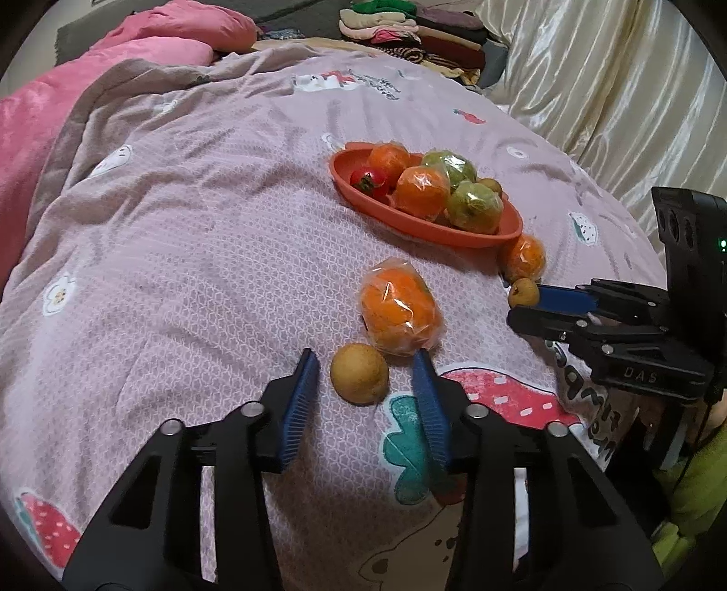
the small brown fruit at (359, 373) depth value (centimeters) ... 10.8
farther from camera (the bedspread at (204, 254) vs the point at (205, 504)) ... bedspread at (204, 254)
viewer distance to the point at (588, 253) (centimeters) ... 22.5
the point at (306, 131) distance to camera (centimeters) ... 23.1
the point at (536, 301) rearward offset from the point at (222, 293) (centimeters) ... 4.0
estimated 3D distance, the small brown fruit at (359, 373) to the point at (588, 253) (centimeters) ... 27.8
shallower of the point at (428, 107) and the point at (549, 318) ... point at (549, 318)
